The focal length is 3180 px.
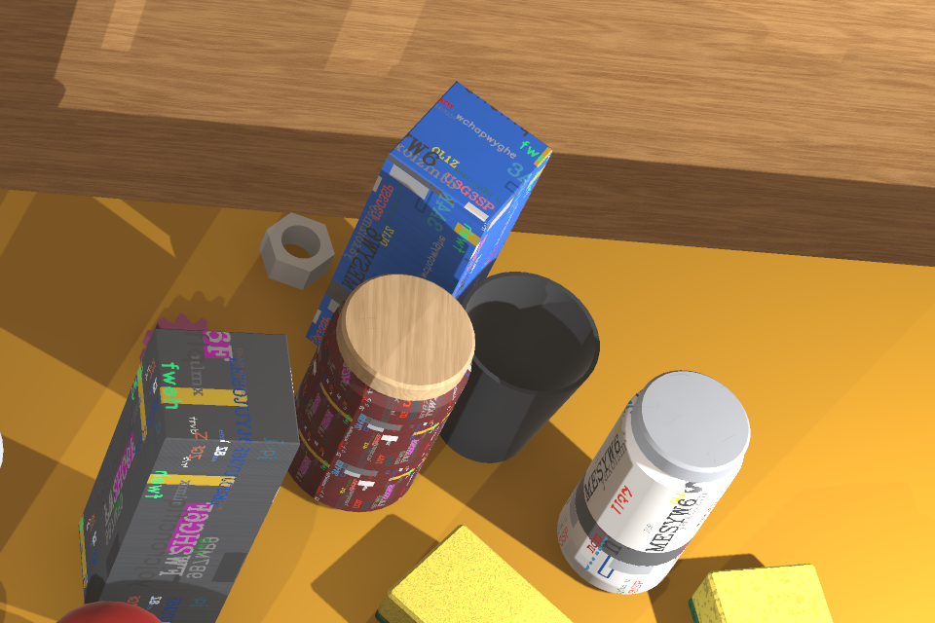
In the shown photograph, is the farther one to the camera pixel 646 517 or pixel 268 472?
pixel 646 517

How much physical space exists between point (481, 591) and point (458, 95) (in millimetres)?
286

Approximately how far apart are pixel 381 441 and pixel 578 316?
15.8 centimetres

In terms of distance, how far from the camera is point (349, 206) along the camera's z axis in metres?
2.28

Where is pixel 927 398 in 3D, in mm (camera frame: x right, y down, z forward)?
(297, 56, 2054)

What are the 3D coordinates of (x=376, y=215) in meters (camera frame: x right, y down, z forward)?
(-0.052, -0.055, 1.828)

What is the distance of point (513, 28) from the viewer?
6.974ft

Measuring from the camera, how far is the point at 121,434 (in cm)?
172.0

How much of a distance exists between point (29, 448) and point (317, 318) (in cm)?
19.6

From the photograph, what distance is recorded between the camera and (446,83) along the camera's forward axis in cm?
216.8

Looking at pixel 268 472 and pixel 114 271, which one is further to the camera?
pixel 114 271

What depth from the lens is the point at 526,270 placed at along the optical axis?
2.02 meters

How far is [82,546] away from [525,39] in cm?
52.6

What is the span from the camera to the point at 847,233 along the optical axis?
2376 mm

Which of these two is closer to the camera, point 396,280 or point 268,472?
point 268,472

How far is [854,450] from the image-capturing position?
2.01 metres

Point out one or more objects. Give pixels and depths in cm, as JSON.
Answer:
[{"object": "box", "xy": [190, 472], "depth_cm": 165.0}, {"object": "cup", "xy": [524, 353], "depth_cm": 193.1}]

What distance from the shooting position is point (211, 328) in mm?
1921
